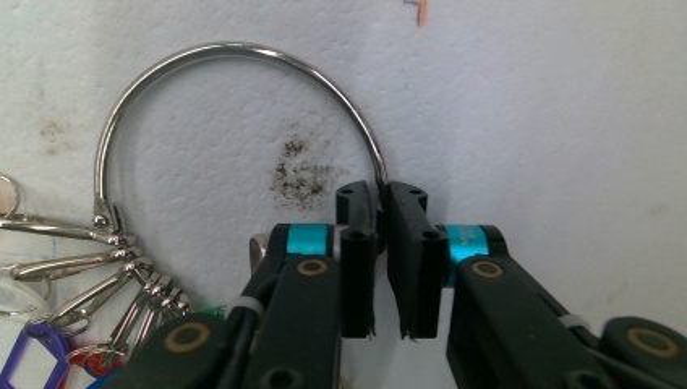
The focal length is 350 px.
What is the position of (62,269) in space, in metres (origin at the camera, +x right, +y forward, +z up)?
(-0.093, 0.115, -0.025)

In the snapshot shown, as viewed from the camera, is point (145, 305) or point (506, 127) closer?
point (506, 127)

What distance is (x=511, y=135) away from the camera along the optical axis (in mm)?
99

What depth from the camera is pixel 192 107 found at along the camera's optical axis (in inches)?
3.87

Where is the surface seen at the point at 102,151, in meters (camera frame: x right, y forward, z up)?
(-0.070, 0.102, 0.013)

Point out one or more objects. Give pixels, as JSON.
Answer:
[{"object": "large metal key ring", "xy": [235, 51]}]

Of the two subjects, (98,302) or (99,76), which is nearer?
(99,76)

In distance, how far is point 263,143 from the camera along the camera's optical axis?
10.1cm

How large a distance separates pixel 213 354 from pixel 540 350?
4.6cm

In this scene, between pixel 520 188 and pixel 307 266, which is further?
pixel 520 188

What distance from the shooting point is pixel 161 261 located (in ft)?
0.38

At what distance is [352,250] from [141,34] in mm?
80

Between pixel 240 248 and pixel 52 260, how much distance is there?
0.06 m

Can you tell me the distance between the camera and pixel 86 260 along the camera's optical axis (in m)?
0.11

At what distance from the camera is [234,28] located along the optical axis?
0.300 feet

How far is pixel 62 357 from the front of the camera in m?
0.12

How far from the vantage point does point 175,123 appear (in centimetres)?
10.0

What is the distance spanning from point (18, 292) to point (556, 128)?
0.18 meters
